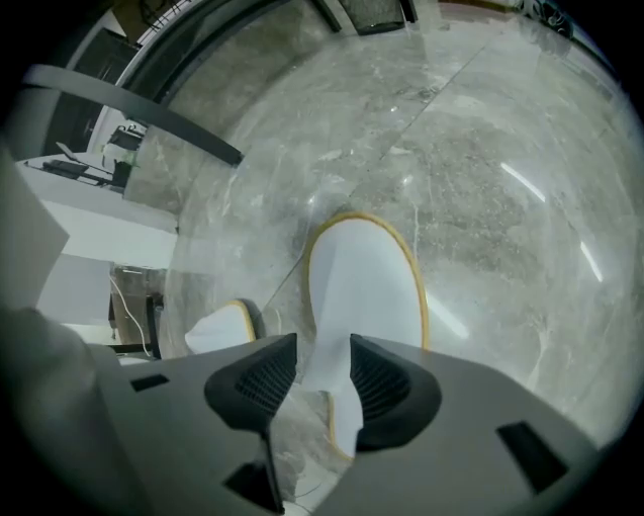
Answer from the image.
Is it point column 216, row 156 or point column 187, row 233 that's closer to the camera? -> point column 216, row 156
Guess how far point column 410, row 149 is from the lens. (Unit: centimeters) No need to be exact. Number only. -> 13
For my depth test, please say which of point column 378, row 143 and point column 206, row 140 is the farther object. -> point column 206, row 140
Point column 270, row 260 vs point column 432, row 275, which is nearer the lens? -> point column 432, row 275
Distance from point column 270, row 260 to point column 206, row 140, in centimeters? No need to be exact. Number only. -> 30
